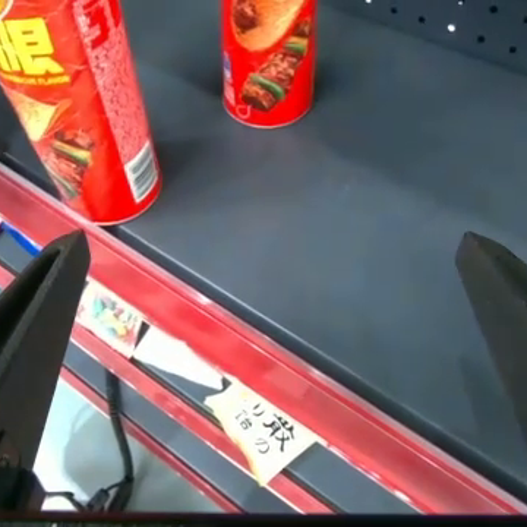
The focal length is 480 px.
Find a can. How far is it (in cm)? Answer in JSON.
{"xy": [51, 43], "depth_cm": 19.2}
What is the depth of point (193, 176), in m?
0.32
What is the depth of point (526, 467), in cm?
21.5
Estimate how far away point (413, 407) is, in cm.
23.0
